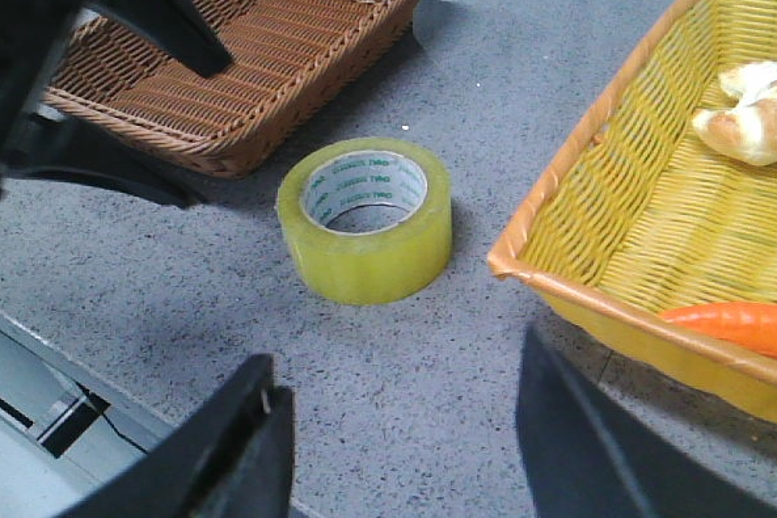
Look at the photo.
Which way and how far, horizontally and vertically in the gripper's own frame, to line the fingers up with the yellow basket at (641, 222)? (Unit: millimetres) 156 millimeters right / 76 millimeters down
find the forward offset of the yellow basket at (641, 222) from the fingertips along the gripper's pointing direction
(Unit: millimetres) 290 millimeters
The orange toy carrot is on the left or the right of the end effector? right
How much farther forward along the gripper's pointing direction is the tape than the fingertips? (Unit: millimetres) 247 millimeters
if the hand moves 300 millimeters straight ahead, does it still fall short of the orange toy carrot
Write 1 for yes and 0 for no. 0
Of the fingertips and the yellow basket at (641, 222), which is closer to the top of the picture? the yellow basket at (641, 222)
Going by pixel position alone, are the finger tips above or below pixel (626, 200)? below
